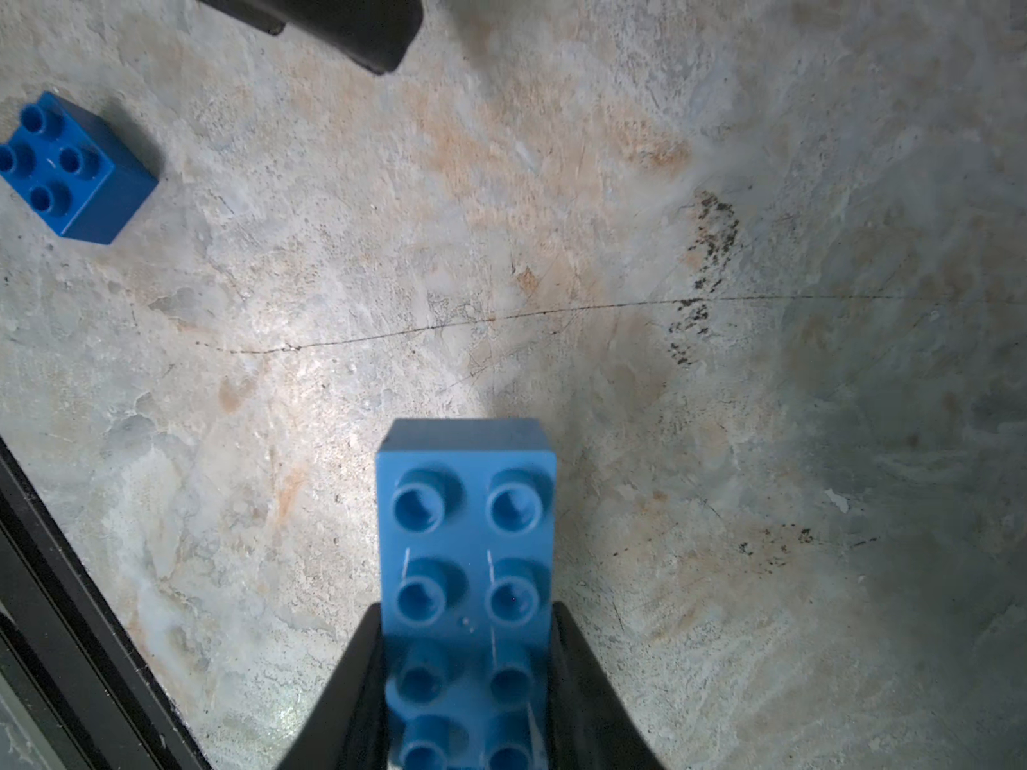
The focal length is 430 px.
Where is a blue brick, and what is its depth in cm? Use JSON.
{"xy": [66, 164], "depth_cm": 14.0}
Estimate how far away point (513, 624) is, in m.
0.075
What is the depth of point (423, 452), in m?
0.075
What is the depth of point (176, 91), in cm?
15.8
